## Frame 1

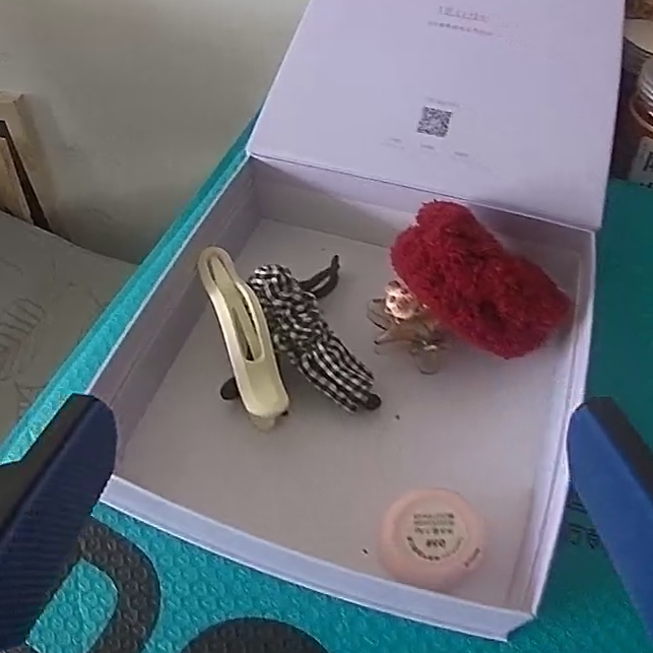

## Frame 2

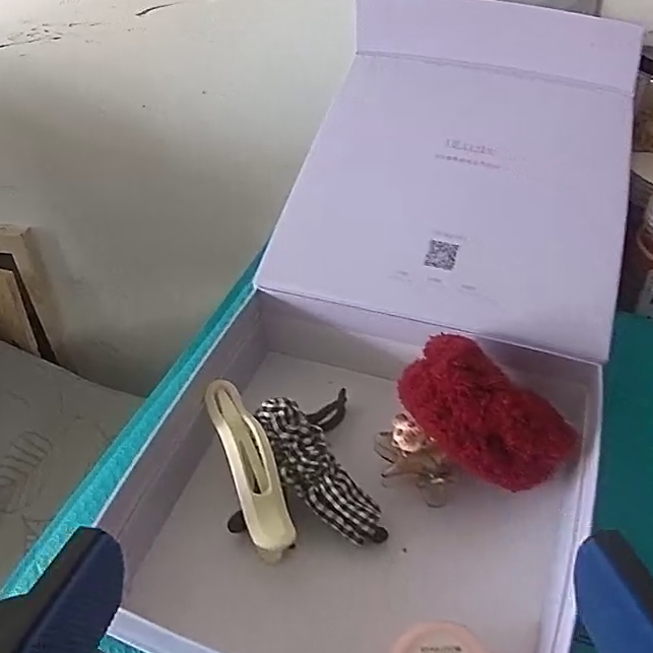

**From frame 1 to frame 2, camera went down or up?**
up

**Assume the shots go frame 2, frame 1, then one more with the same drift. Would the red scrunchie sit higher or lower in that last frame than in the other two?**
higher

